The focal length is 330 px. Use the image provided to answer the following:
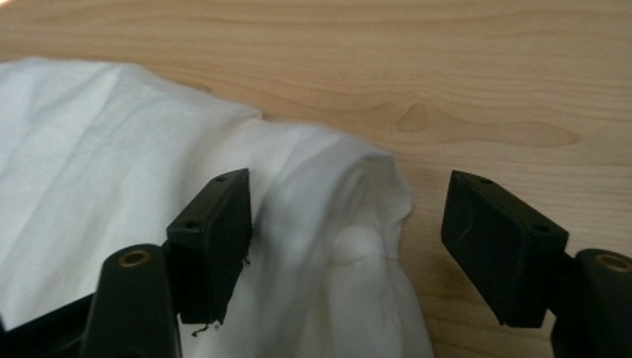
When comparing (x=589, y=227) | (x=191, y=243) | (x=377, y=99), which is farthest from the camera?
(x=377, y=99)

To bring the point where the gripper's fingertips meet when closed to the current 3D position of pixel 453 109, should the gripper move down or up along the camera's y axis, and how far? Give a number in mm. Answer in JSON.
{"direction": "up", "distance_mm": 35}

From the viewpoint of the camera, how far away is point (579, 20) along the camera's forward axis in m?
0.136

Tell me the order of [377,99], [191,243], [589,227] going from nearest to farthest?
1. [191,243]
2. [589,227]
3. [377,99]

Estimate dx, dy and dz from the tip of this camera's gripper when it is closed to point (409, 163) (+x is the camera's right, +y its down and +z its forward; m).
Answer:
(0.028, -0.013, 0.015)

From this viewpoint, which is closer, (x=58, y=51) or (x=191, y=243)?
(x=191, y=243)

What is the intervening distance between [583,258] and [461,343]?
53 mm

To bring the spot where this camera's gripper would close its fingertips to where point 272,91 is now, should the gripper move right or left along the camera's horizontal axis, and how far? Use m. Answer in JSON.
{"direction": "left", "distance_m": 0.030}

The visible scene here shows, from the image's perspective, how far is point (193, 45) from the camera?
0.617 ft

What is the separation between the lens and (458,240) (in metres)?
0.087

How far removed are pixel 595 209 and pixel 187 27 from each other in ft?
0.716

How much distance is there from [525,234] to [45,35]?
1.017 feet

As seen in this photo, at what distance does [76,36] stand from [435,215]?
0.844 feet

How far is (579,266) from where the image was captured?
61 millimetres

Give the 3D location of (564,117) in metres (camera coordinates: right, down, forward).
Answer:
(0.093, -0.023, 0.121)

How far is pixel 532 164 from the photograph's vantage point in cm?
11.6

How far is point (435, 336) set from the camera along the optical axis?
0.339ft

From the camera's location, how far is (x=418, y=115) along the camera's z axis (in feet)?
0.445

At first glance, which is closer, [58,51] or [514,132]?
[514,132]

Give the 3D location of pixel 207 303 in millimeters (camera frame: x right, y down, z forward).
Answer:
(-24, 27, 71)

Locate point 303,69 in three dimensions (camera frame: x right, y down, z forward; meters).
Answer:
(-0.006, -0.054, 0.161)

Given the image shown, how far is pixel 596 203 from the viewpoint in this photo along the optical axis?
0.107m

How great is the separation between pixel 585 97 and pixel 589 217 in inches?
1.88

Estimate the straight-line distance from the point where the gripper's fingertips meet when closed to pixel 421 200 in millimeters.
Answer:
30

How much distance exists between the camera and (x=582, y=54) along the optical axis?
0.129m

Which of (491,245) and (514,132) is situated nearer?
(491,245)
